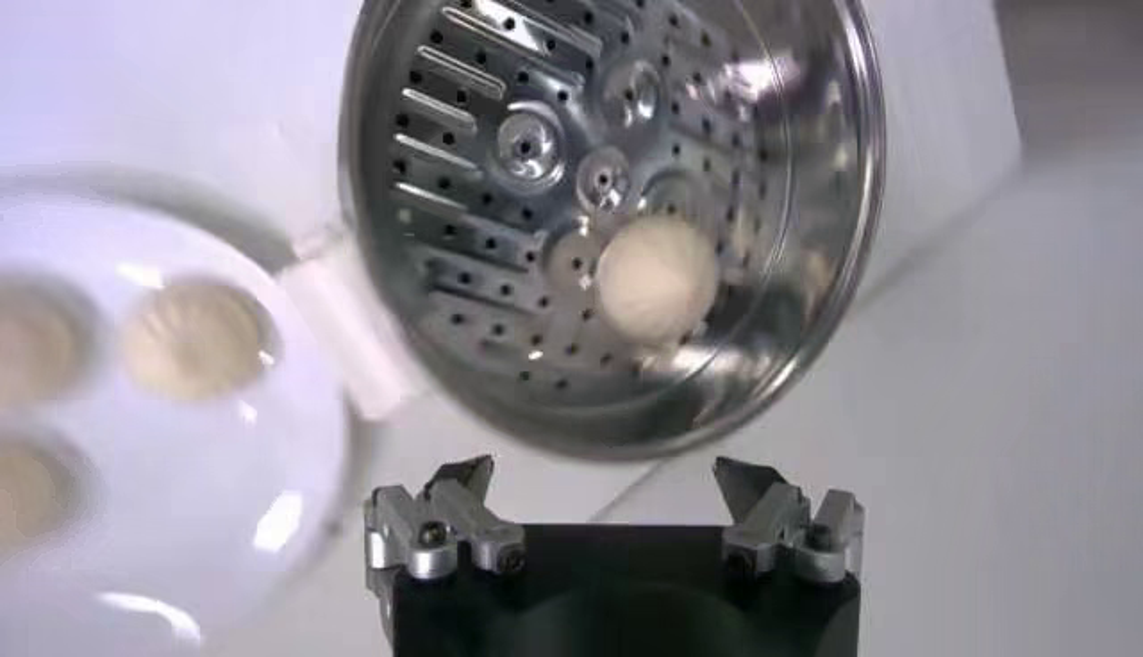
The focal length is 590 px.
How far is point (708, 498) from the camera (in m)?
0.528
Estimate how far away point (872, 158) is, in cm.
33.8
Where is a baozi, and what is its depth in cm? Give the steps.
Location: (654, 279)
Opposite edges: (657, 215), (657, 349)
Size in the image = 349 − 215 = 134 px
True size ≈ 8.1 cm
Distance = focal length × true size / size in the image = 590 × 8.1 / 134 = 35.7 cm
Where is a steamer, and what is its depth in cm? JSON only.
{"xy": [608, 197], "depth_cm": 35.3}
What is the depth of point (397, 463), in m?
0.480
